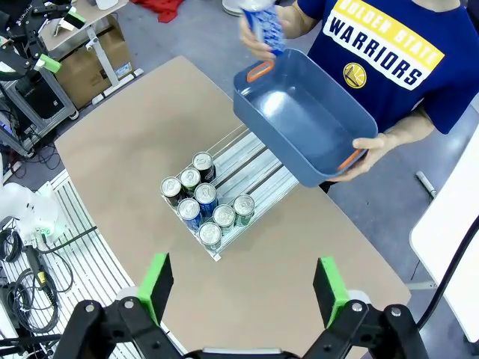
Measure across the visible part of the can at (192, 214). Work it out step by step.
Physical size ≈ 4.5 cm
Opposite edges: (181, 216), (200, 213)
Size in pixels = √((200 - 181)² + (216 - 213)²) = 19 px
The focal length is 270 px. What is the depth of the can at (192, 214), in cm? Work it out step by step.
Depth = focal length · physical size / size in pixels = 270 · 4.5 / 19 = 63.9 cm
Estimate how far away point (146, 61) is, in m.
2.035
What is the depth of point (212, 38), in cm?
214.2
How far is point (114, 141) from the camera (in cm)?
82.1
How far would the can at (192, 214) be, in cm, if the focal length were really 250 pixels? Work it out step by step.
Depth = focal length · physical size / size in pixels = 250 · 4.5 / 19 = 59.2 cm
